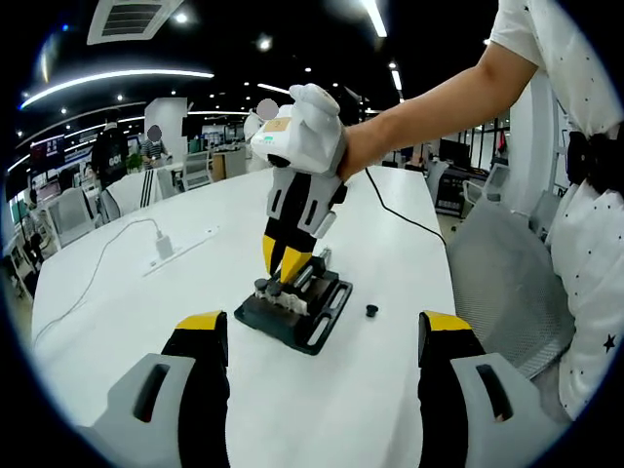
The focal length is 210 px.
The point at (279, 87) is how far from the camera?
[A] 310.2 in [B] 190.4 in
B
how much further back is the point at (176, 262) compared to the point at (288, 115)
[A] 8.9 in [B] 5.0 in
A
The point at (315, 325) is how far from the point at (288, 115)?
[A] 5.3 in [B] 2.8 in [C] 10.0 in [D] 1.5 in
C
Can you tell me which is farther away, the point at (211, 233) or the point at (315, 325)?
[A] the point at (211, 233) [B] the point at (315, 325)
A
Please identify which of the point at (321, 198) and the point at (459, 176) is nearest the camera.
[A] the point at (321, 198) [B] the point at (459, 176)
A
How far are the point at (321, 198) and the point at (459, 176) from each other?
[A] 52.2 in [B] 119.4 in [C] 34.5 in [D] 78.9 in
B
